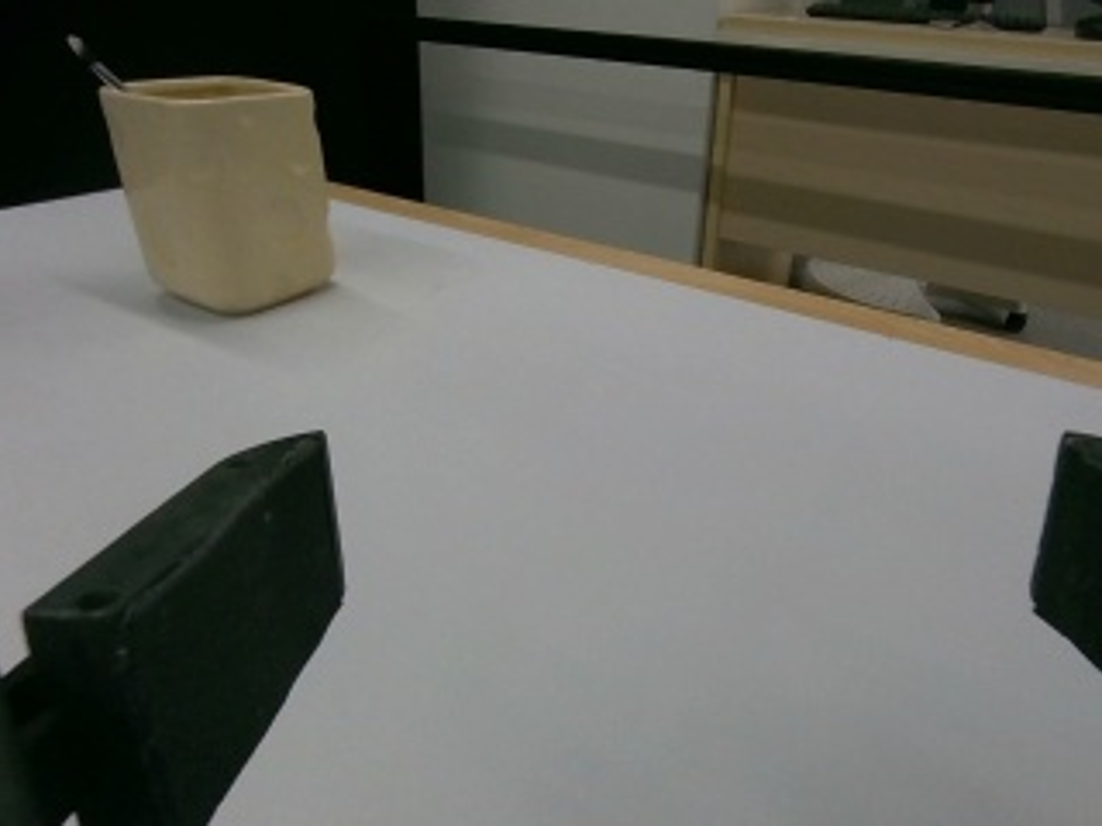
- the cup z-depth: 356 millimeters
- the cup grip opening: 97 millimeters
